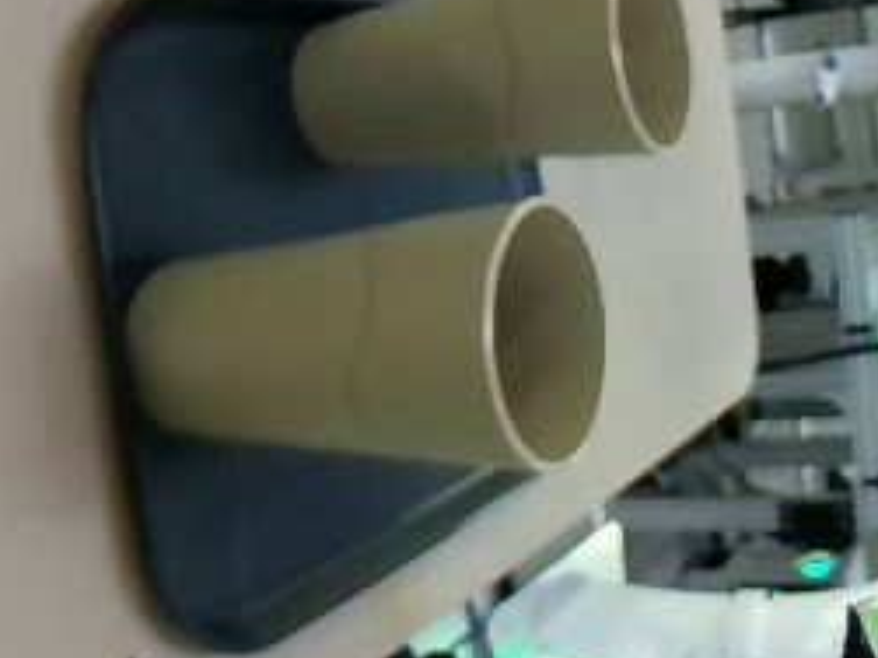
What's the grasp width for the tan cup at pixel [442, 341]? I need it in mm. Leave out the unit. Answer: 72
